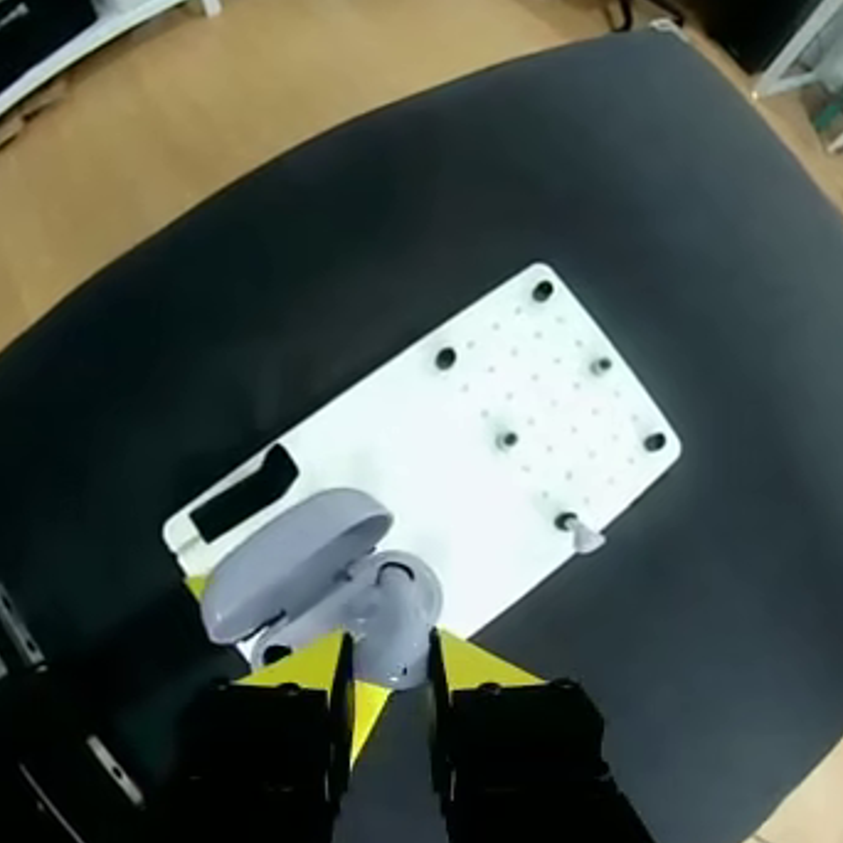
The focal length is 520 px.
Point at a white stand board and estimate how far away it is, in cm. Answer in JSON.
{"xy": [415, 435], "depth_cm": 30.3}
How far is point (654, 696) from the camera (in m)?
0.30
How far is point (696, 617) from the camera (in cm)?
30.7
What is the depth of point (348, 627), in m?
0.10
